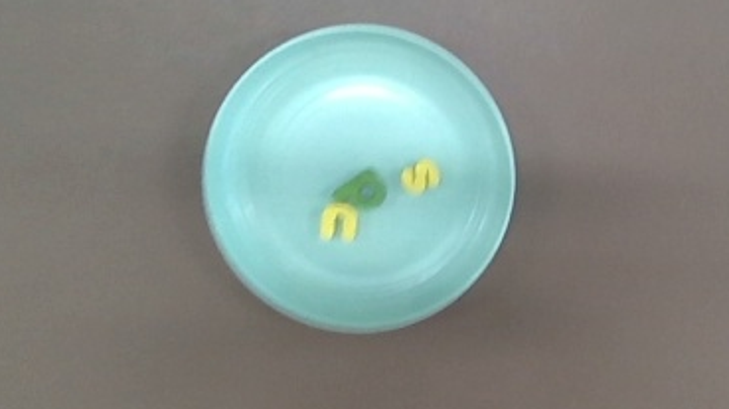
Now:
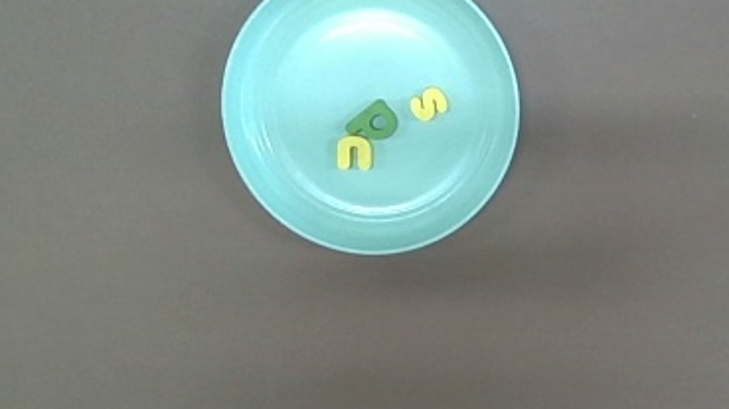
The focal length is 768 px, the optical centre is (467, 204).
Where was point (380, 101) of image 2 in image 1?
[370, 170]
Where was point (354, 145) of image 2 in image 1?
[340, 214]
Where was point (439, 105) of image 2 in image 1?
[431, 178]
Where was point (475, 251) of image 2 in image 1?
[456, 330]
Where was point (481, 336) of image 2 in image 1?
out of view
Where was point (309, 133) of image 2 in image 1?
[293, 199]
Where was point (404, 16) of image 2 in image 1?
[401, 86]
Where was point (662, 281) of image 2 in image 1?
[644, 368]
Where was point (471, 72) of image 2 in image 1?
[466, 146]
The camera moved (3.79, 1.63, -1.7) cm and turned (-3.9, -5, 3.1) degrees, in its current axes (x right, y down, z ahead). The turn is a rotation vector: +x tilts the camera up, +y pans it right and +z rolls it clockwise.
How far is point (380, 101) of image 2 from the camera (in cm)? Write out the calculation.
Match in image 1: (370, 170)
Lens distortion: small
Without the rotation = (370, 170) rotated by (3.9, 5, -3.1) degrees = (434, 121)
Parallax in x = 434 - 380 = 54 px
Pixels from centre = 434 - 467 = -33 px
Depth = (focal length × move right - pixels from centre × move ahead) / parallax = (768 × 3.79 - (-33) × (-1.7)) / 54 = (2910.72 - 56.1) / 54 = 2854.62 / 54 = 52.9 cm
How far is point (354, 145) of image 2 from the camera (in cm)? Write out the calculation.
Match in image 1: (340, 214)
Lens distortion: small
Without the rotation = (340, 214) rotated by (3.9, 5, -3.1) degrees = (407, 167)
Parallax in x = 407 - 354 = 53 px
Pixels from centre = 407 - 467 = -60 px
Depth = (focal length × move right - pixels from centre × move ahead) / parallax = (768 × 3.79 - (-60) × (-1.7)) / 53 = (2910.72 - 102) / 53 = 2808.72 / 53 = 53.0 cm
